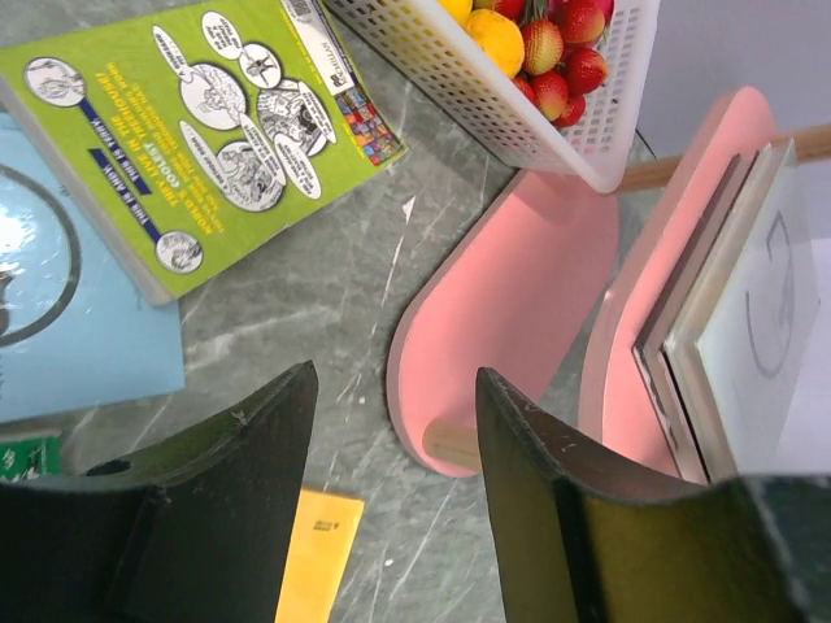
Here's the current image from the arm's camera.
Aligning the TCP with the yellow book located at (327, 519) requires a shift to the left.
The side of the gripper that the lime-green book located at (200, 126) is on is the left.
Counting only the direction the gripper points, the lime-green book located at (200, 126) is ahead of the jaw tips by 17.0 cm.
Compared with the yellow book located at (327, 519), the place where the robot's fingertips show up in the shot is higher.
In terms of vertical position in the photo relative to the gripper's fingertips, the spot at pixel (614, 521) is further down.
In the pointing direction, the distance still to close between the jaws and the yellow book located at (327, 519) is 3.6 cm.
